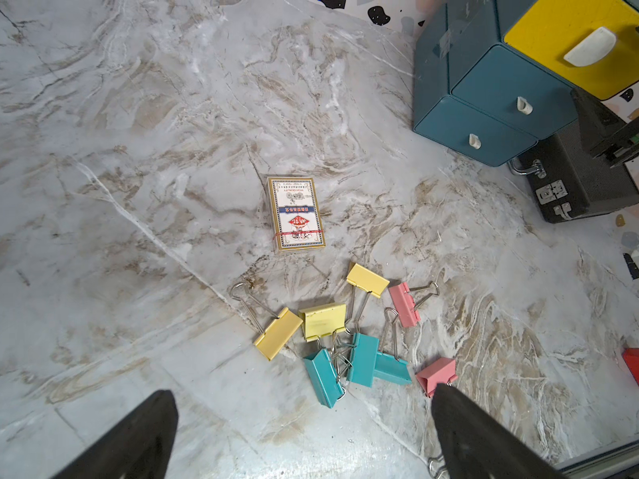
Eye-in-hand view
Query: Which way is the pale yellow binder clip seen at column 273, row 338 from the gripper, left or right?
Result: left
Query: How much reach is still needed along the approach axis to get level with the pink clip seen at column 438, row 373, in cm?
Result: about 16.6 cm
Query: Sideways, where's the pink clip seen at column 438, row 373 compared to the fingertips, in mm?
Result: right: 163 mm
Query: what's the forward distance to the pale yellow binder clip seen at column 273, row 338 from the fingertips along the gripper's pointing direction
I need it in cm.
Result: about 15.0 cm
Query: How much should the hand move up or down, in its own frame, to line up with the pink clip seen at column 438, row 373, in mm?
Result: down: 186 mm
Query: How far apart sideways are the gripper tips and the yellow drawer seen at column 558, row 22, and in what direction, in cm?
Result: right: 28.0 cm
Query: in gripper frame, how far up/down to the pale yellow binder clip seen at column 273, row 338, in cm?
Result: down: 11.8 cm
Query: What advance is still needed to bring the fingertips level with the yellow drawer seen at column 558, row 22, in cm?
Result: about 30.8 cm
